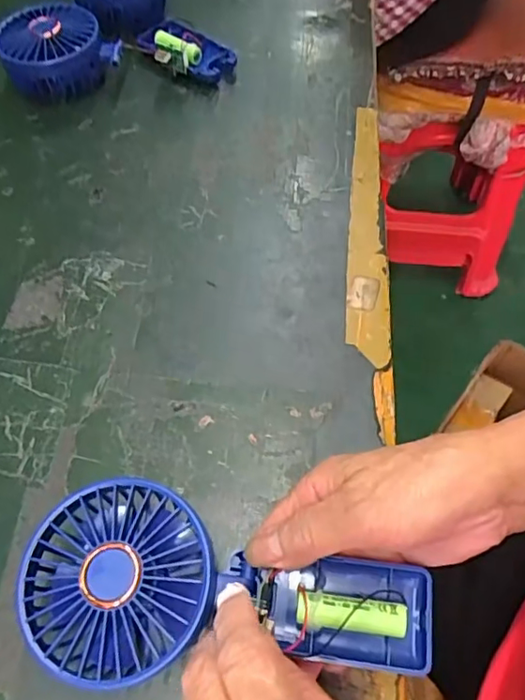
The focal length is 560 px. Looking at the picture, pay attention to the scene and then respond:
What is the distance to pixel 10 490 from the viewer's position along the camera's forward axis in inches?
12.18

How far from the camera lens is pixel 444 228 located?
1.098 metres

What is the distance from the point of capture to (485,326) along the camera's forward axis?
1250 mm

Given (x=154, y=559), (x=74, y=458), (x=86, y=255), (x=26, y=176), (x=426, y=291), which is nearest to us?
(x=154, y=559)

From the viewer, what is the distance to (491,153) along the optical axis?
953 mm

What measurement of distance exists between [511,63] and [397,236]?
0.345 meters

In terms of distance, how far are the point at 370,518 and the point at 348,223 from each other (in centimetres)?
24.2

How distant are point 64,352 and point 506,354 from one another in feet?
2.179

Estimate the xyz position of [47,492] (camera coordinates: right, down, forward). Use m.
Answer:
(-0.121, 0.080, 0.308)

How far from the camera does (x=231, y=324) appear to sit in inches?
14.36

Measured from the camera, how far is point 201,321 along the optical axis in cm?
36.6

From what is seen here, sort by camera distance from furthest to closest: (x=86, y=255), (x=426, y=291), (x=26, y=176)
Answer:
(x=426, y=291) > (x=26, y=176) > (x=86, y=255)

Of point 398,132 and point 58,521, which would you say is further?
point 398,132

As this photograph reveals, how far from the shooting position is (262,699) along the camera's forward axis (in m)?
0.181

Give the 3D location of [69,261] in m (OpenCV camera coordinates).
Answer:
(-0.136, -0.063, 0.394)

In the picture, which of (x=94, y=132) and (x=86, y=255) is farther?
(x=94, y=132)

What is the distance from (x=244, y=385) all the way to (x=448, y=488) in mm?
149

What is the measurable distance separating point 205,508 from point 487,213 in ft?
3.182

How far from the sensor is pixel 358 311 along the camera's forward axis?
0.370m

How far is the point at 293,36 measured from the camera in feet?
1.724

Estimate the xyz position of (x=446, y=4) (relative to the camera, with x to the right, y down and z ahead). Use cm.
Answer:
(26.6, -49.8, 81.6)

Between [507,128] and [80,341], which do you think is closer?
[80,341]

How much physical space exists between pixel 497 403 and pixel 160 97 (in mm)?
622
